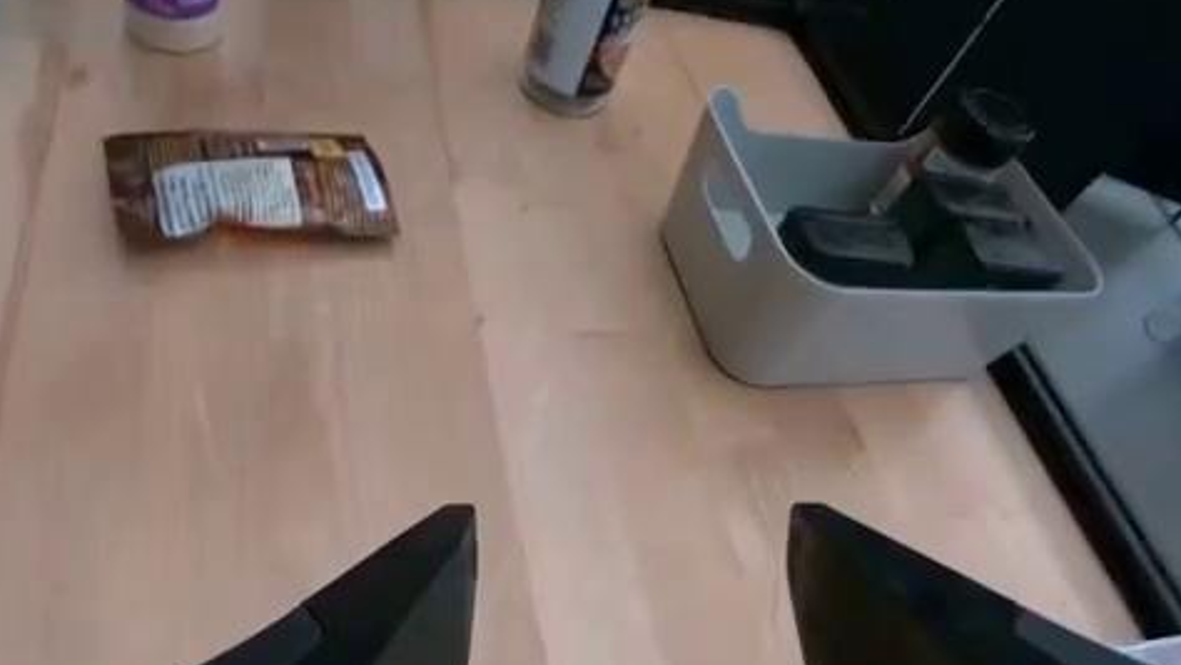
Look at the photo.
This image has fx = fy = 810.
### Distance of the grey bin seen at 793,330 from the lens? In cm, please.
37.2 cm

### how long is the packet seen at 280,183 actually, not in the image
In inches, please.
4.7 in

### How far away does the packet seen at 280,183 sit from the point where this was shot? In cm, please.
37.4 cm

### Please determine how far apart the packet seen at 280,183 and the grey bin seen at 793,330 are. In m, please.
0.247 m

